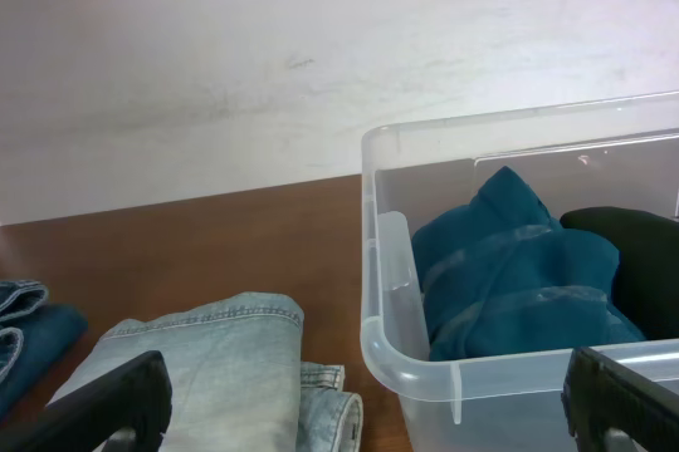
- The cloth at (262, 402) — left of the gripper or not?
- Yes.
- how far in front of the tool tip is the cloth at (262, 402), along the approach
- Around 101 millimeters to go.
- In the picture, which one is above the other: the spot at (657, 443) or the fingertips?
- In the picture, the fingertips are above the spot at (657, 443).
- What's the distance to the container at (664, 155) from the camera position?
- About 372 millimeters from the camera.
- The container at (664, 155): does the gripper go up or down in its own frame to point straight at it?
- Move down.
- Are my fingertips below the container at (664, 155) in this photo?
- Yes.
